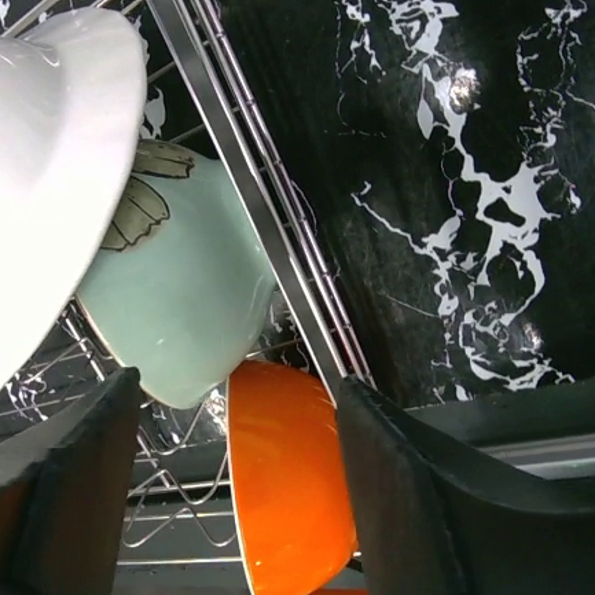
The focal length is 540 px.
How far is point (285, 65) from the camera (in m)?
0.251
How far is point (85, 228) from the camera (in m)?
0.161
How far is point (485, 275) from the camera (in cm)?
25.2
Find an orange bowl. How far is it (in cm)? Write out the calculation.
Pixel: (297, 535)
Edges: (266, 363), (307, 593)
Apparent span = √((307 − 266)² + (593 − 363)²) = 234 px
Real span ≈ 9.8 cm
Distance from the camera = focal length × real span ÷ apparent span = 540 × 9.8 ÷ 234 = 22.6 cm
